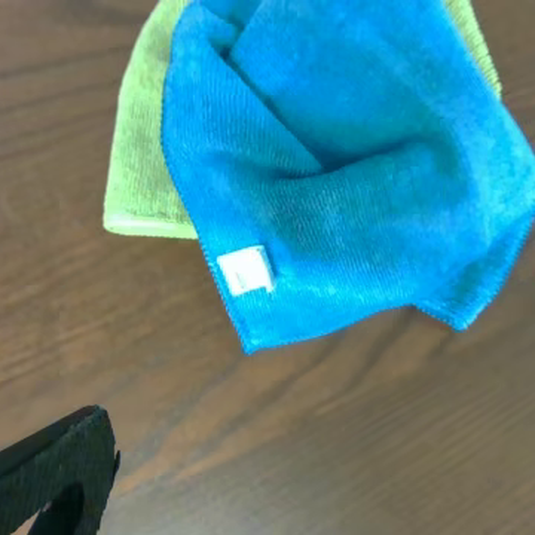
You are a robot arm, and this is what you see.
Along the gripper's pointing direction, the cloth seen at 352,162 lies ahead of the fingertips by 15.6 cm.
Measured left/right from the fingertips, the cloth seen at 352,162 sits 0.5 cm right.
